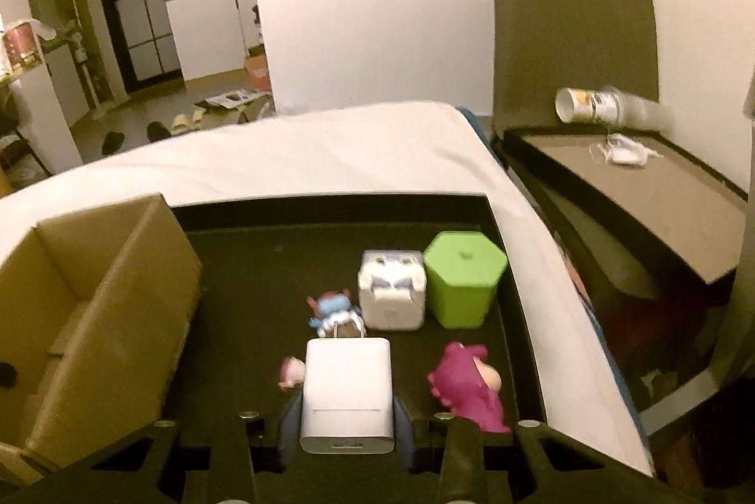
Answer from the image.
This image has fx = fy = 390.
Operator: Does the white charger plug fit in 1 centimeter of space side to side?
Robot: No.
Operator: The cup @ x=598, y=105 and the green hexagonal box @ x=466, y=278: distance (centimeters)?
Robot: 54.8
Operator: would the green hexagonal box @ x=466, y=278 be more than 2 centimeters across
Robot: Yes.
Operator: Which has the larger distance to the camera, the dark bedside table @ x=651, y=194 or the small pink-white toy @ x=292, y=371?
Robot: dark bedside table
Operator: If you measured from the camera, would the green hexagonal box @ x=466, y=278 or the cup be closer?
Robot: green hexagonal box
Operator: Tell me how wide the white cube toy @ x=392, y=291 is. Report lengths in centimeters.
Robot: 4.4
